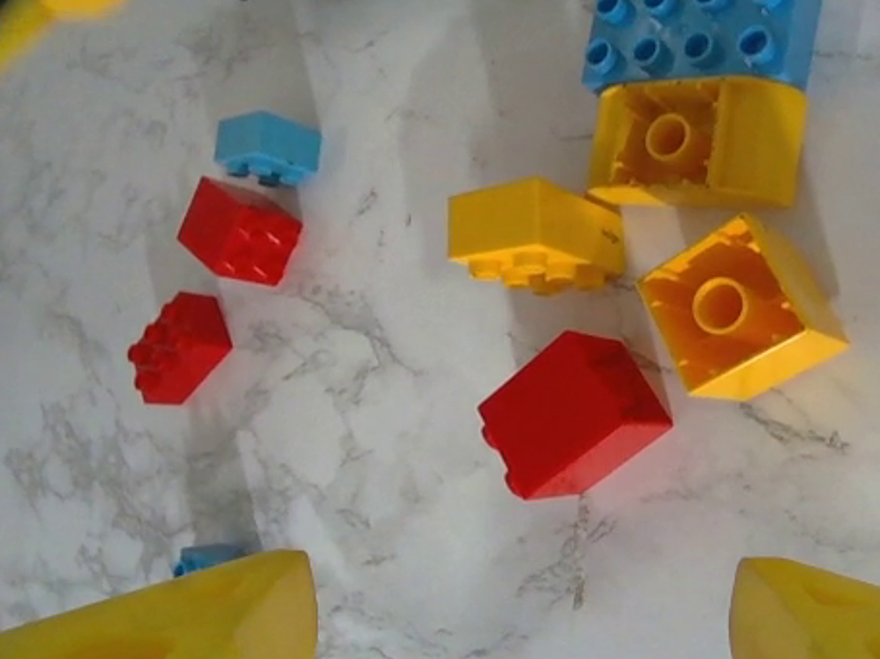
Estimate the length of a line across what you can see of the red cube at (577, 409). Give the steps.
Actual span ≈ 4.8 cm
Edges: (507, 463), (637, 365)
Apparent span = √((637 - 507)² + (463 - 365)²) = 163 px
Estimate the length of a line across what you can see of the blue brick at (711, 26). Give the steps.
Actual span ≈ 6.5 cm
Edges: (591, 28), (814, 26)
Apparent span = √((814 - 591)² + (28 - 26)²) = 223 px
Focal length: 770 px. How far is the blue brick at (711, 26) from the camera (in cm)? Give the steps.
Depth = focal length · actual span / apparent span = 770 · 6.5 / 223 = 22.4 cm
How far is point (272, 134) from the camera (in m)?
0.317
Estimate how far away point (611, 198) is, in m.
0.231
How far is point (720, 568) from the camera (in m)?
0.208
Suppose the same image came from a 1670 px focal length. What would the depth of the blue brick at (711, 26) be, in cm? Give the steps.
Depth = focal length · actual span / apparent span = 1670 · 6.5 / 223 = 48.7 cm
